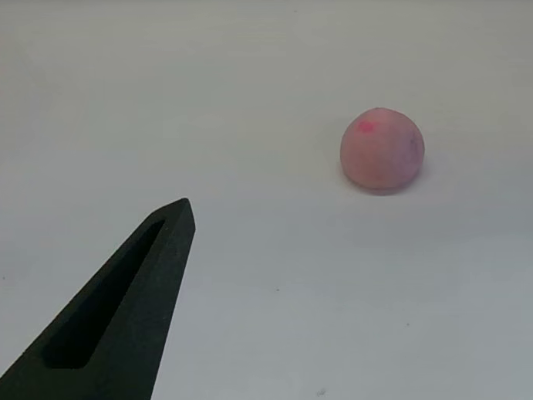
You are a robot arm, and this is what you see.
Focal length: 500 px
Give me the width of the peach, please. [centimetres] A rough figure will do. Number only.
6
